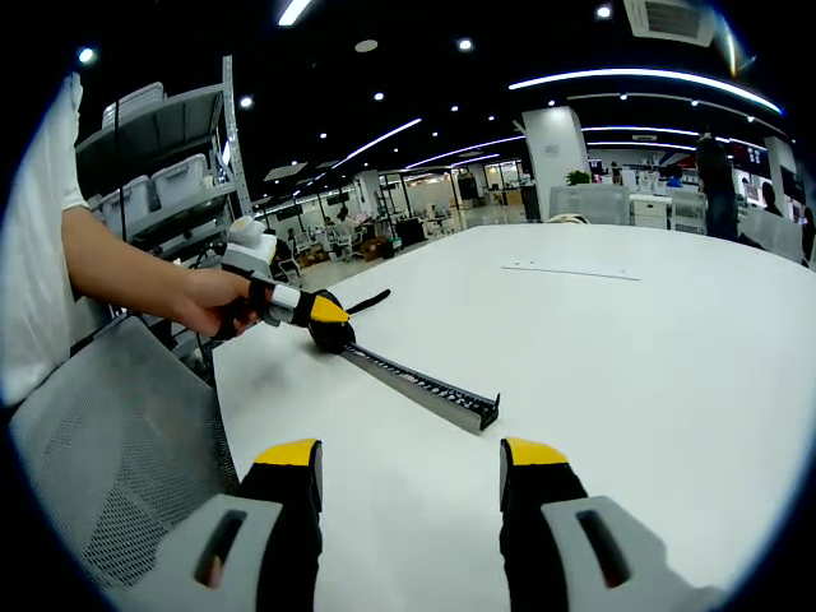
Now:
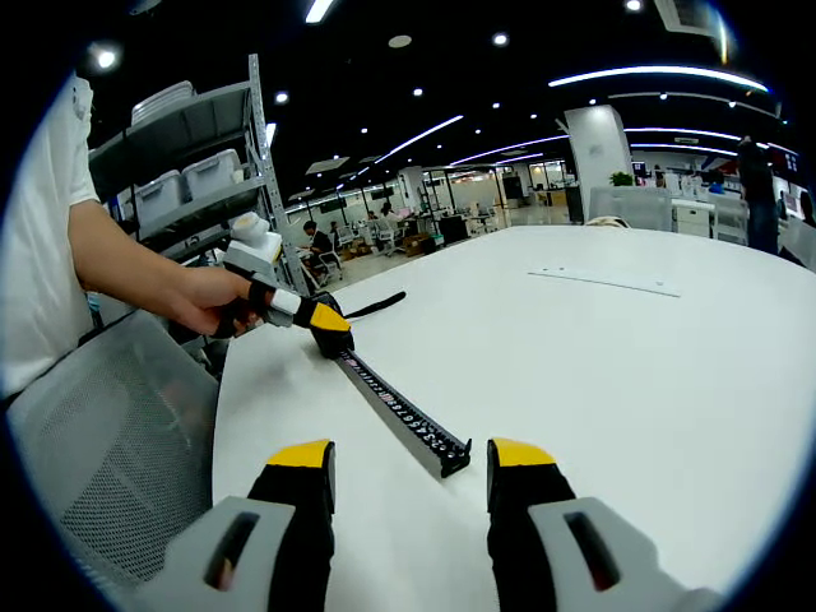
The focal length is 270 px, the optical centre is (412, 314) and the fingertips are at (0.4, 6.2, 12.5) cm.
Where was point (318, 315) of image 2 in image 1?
[318, 307]
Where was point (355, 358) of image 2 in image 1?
[360, 350]
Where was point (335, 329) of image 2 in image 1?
[338, 320]
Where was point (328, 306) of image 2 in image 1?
[327, 298]
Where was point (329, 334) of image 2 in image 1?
[331, 327]
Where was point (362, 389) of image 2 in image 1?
[378, 374]
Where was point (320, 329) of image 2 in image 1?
[321, 322]
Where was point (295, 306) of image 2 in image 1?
[295, 300]
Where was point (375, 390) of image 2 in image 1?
[393, 373]
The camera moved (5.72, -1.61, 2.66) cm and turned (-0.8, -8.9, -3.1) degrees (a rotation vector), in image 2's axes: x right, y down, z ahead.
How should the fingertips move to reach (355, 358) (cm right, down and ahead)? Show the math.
Match in image 1: (360, 350)
Lens distortion: small
Corrected for the turn = (360, 350) rotated by (0.8, 8.9, 3.1) degrees = (401, 344)
Parallax in x = 401 − 355 = 46 px
Pixels from centre = 401 − 412 = -11 px
Depth = (focal length × move right − pixels from centre × move ahead) / parallax = (270 × 5.72 − (-11) × 2.66) / 46 = (1544.4 − (-29.26)) / 46 = 1573.66 / 46 = 34.2 cm
Right of the camera ≈ -7.4 cm
Down from the camera ≈ 5.7 cm
Offset = (right, down, depth) − fingertips = (-7.4, 5.7, 34.2) − (0.4, 6.2, 12.5) = (-7.8, -0.5, 21.7) cm
If I closed now, would that point be between the fingertips? no
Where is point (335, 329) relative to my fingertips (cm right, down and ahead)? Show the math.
Match in image 1: (338, 320)
Lens distortion: small
Corrected for the turn = (338, 320) rotated by (0.8, 8.9, 3.1) degrees = (381, 313)
Parallax in x = 381 − 335 = 46 px
Pixels from centre = 381 − 412 = -31 px
Depth = (focal length × move right − pixels from centre × move ahead) / parallax = (270 × 5.72 − (-31) × 2.66) / 46 = (1544.4 − (-82.46)) / 46 = 1626.86 / 46 = 35.4 cm
Right of the camera ≈ -10.4 cm
Down from the camera ≈ 2.0 cm
Offset = (right, down, depth) − fingertips = (-10.4, 2.0, 35.4) − (0.4, 6.2, 12.5) = (-10.8, -4.2, 22.9) cm
If I closed now, would that point be between the fingertips? no
